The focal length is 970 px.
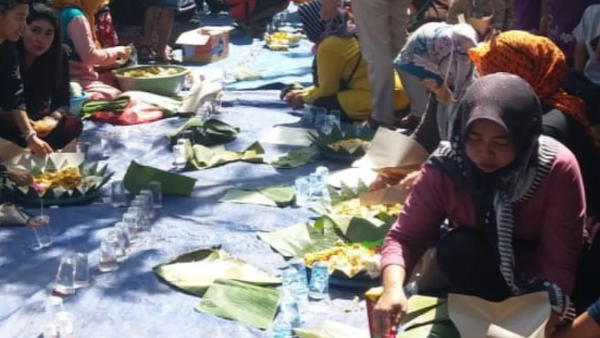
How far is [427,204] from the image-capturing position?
2.84 metres

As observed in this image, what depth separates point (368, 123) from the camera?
229 inches

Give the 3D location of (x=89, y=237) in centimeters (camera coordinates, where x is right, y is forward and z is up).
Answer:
(-90, 414, -29)

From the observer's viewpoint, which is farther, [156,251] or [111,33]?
[111,33]

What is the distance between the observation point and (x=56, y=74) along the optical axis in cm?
521

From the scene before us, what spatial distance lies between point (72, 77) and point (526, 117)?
13.8 ft

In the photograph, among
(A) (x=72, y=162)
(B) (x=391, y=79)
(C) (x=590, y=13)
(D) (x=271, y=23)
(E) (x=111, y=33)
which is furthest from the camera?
(D) (x=271, y=23)

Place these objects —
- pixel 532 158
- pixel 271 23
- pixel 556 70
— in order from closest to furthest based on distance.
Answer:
pixel 532 158
pixel 556 70
pixel 271 23

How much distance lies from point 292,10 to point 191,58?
269 centimetres

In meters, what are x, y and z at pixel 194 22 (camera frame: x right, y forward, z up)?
(-0.99, 9.10, 1.38)

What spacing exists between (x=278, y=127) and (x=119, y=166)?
3.53ft

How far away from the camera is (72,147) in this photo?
205 inches

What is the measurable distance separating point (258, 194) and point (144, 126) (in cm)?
156

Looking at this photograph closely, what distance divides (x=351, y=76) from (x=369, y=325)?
3.28m

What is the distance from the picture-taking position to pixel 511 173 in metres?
2.68

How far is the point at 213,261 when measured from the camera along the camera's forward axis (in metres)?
3.77

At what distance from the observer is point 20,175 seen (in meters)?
4.44

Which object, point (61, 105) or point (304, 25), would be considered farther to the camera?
point (304, 25)

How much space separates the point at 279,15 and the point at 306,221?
582 cm

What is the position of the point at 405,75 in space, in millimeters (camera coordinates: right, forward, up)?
(597, 5505, 531)

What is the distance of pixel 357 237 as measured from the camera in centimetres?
382

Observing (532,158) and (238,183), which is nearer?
(532,158)

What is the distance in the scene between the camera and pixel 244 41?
916 centimetres
